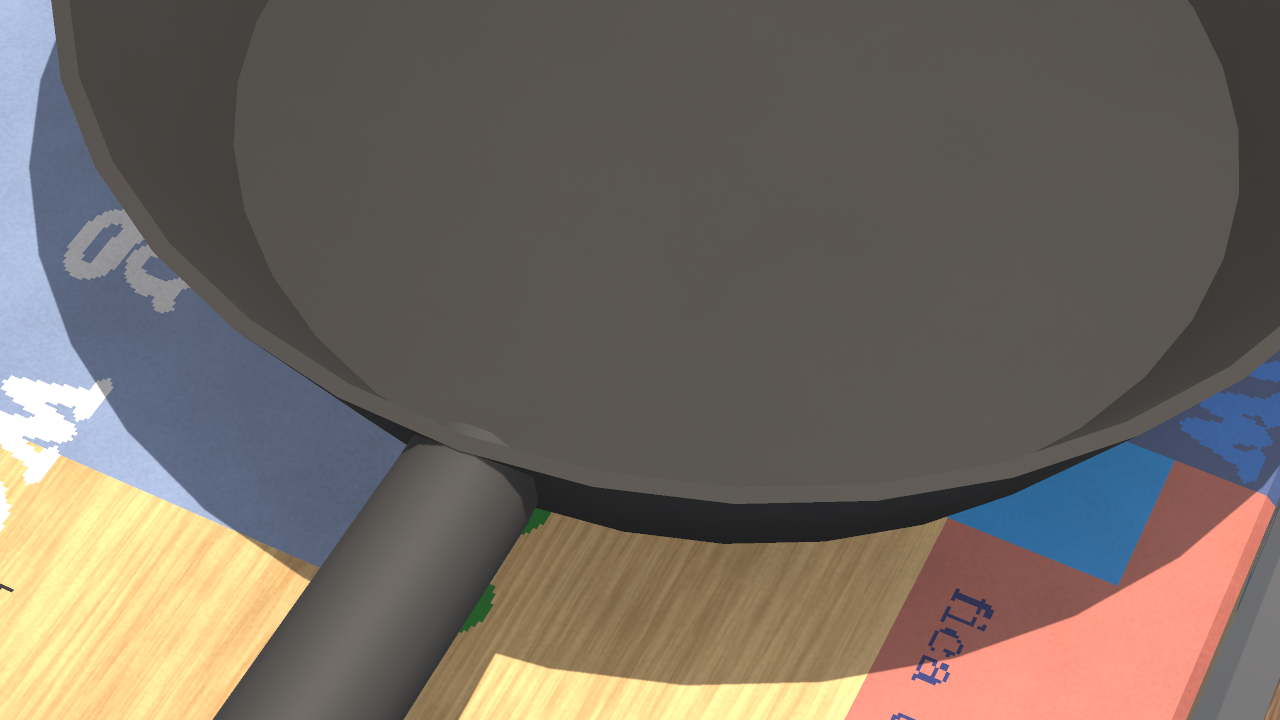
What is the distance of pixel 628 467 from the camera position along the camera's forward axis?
0.449 m

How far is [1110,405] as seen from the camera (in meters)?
0.458

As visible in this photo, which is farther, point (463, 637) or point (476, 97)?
point (476, 97)

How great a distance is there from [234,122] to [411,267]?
0.159ft

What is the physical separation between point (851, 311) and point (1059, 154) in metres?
0.055

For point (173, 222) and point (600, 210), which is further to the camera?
point (600, 210)

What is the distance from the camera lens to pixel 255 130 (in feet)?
1.623

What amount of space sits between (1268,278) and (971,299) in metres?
0.051

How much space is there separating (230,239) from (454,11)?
0.252 feet

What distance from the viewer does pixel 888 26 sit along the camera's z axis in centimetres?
51.5

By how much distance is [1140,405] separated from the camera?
0.431m

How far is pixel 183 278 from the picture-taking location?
16.49 inches

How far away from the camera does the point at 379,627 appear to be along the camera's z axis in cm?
37.4

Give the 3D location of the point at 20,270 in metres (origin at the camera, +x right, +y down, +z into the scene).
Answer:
(-0.110, -0.016, 0.478)

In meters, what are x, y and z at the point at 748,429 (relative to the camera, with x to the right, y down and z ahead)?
(0.018, 0.012, 0.455)

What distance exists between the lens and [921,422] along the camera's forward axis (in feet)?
1.497

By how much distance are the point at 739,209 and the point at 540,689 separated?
0.104 m

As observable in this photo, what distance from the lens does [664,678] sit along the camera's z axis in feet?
1.406

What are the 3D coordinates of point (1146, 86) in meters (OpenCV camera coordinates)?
(0.095, -0.051, 0.507)

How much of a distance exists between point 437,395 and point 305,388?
0.93 inches
